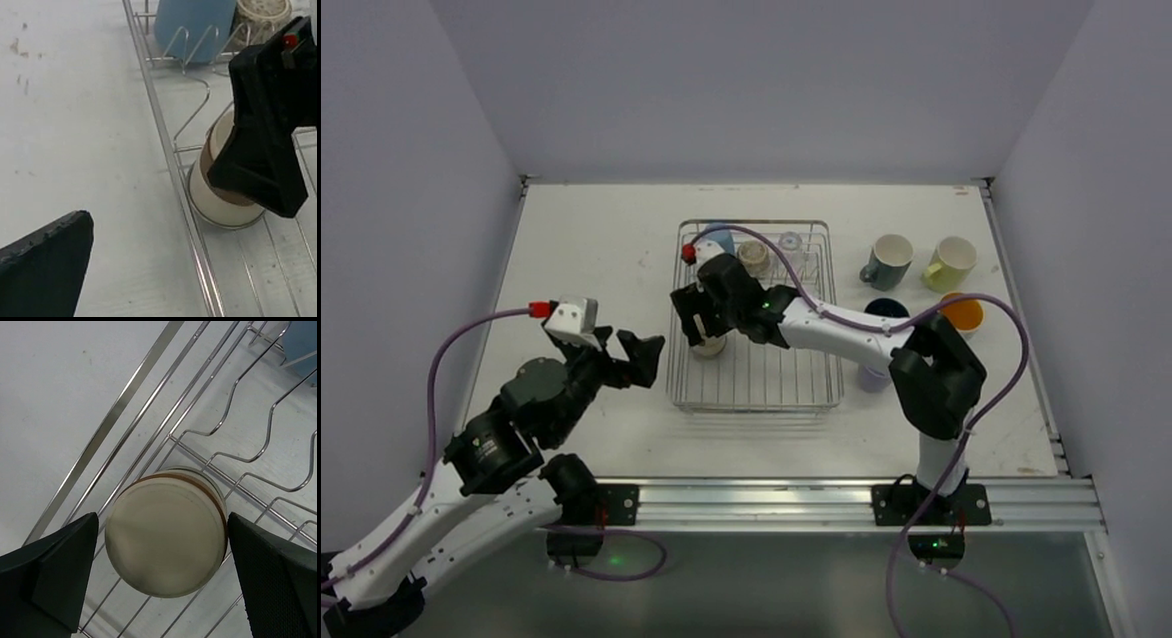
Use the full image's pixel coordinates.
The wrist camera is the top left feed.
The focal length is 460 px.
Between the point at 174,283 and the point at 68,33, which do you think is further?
the point at 68,33

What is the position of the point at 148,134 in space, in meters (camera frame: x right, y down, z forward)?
(-0.008, -0.023, 0.462)

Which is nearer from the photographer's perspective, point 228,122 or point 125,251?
point 228,122

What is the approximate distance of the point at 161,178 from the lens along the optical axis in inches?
17.32

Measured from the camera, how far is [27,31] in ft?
1.677

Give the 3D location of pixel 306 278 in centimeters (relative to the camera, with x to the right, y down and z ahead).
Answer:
(13.3, 10.9, 40.1)

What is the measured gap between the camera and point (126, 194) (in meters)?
0.429

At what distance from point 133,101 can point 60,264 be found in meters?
0.357

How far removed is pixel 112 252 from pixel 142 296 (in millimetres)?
45

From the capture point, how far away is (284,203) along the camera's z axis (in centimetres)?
26.7

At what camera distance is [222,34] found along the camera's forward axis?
45.9 cm

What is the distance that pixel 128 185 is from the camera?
1.422ft

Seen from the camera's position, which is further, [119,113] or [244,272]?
[119,113]

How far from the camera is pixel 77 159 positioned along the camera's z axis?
44.3 cm

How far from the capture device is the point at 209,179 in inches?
12.68

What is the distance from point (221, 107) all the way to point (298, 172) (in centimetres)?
23.4

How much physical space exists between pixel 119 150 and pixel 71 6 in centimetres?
18.8

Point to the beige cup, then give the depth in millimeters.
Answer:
[220,205], 363 millimeters
